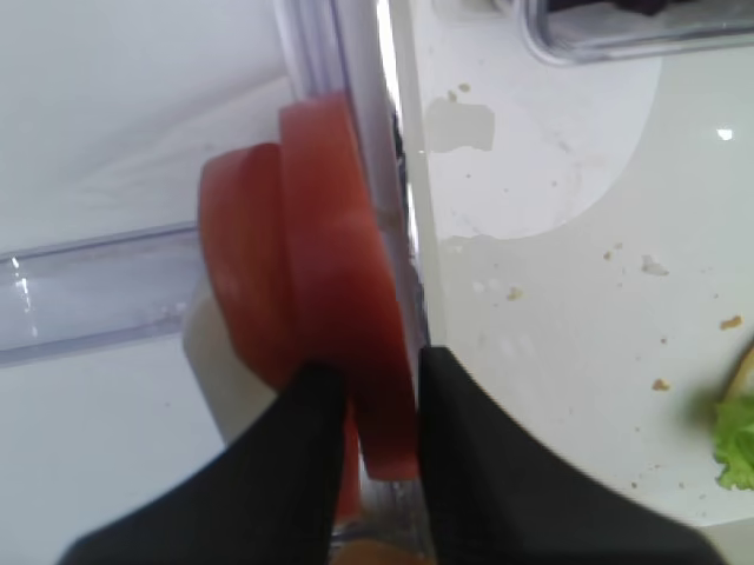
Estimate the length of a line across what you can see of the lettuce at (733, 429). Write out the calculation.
Real size ~ 2.9 cm
Opposite edges: (733, 398), (733, 486)
Size in pixels = 486 - 398 = 88 px
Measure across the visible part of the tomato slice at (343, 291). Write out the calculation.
Real size ~ 1.7 cm
Opposite edges: (296, 301), (393, 282)
Size in pixels = sqrt((393 - 296)**2 + (301 - 282)**2) = 99 px
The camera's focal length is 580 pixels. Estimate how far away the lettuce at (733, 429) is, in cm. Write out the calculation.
Depth = focal length * real size / size in pixels = 580 * 2.9 / 88 = 19.1 cm
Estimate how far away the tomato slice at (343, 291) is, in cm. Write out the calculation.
Depth = focal length * real size / size in pixels = 580 * 1.7 / 99 = 10.0 cm
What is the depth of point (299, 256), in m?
0.098
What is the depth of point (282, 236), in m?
0.102
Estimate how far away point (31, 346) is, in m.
0.177
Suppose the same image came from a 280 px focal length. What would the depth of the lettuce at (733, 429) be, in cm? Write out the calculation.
Depth = focal length * real size / size in pixels = 280 * 2.9 / 88 = 9.2 cm
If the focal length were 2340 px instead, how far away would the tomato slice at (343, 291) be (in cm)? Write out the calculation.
Depth = focal length * real size / size in pixels = 2340 * 1.7 / 99 = 40.2 cm
